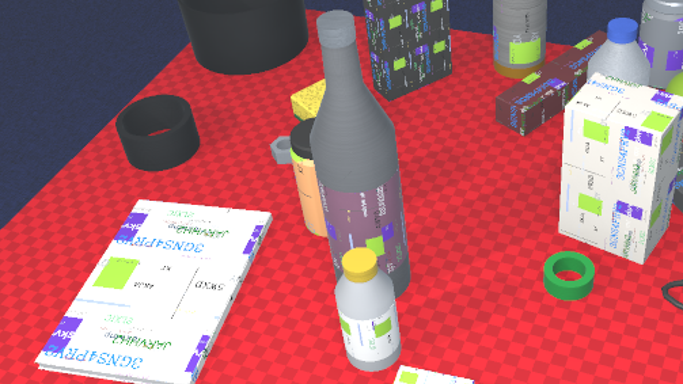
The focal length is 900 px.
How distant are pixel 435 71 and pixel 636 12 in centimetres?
179.6

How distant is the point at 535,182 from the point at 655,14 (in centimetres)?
24.9

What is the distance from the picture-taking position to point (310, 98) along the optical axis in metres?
1.110

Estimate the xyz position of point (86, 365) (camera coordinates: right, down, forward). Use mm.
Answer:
(-242, 165, 863)

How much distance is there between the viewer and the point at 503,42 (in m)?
1.120

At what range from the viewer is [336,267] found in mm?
880

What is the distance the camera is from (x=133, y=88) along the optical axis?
274.1 cm

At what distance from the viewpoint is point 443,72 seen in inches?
45.64

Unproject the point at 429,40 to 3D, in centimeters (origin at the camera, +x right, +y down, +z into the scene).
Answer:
(11.0, -19.0, 111.8)

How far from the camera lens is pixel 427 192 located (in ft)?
3.290

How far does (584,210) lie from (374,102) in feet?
0.865

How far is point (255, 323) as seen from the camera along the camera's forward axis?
889mm

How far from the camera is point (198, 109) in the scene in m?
1.181

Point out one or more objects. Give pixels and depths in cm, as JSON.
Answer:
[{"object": "book", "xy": [158, 295], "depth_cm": 92.1}, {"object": "nut", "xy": [281, 149], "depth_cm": 106.6}, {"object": "bottle", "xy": [357, 159], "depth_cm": 76.4}]

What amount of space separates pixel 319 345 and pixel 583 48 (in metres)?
0.525
